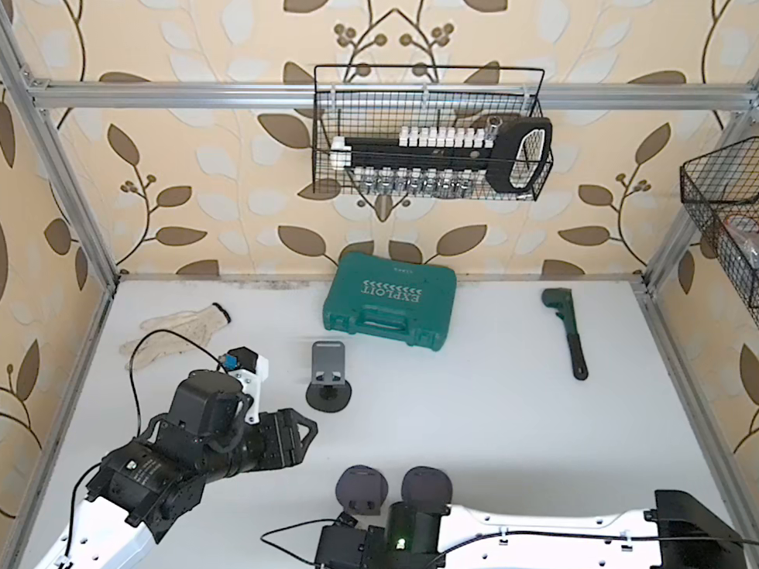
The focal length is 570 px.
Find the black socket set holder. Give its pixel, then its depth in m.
(439, 160), 0.860 m
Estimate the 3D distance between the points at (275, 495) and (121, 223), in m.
0.81
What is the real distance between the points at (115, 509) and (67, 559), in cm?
5.1
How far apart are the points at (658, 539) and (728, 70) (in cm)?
83.2
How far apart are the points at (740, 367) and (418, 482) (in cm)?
61.3
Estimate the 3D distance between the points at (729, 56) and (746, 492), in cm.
71.7
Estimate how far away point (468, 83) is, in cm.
92.8
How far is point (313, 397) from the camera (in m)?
1.04
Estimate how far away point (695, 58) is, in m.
0.90
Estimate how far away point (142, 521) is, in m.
0.49
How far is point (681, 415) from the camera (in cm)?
102.4
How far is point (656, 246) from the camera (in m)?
1.19
